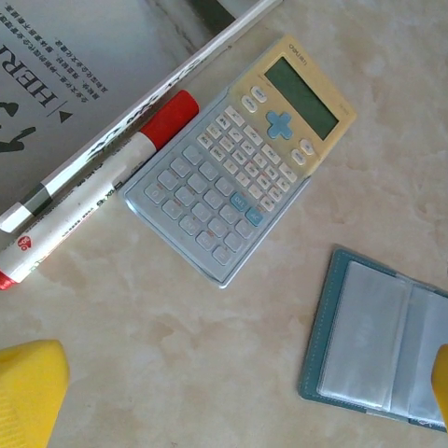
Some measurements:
Prompt: Would the book survive a crop that discards everything to the left of the gripper?
Response: no

Prompt: Moving a pointer leftward across the image, is the book reached after the calculator?
Response: yes

Prompt: If the camera image were accidentally flipped horizontally twice, which side of the gripper would the wallet be on, right or left?
Response: right

Prompt: With respect to the wallet, does a rightward slide of the gripper in the camera image move it toward it or away from it?
Response: toward it

Prompt: If the wallet gets picked up only if it is not closer to the camera than the book, does the wallet get picked up?
Response: yes

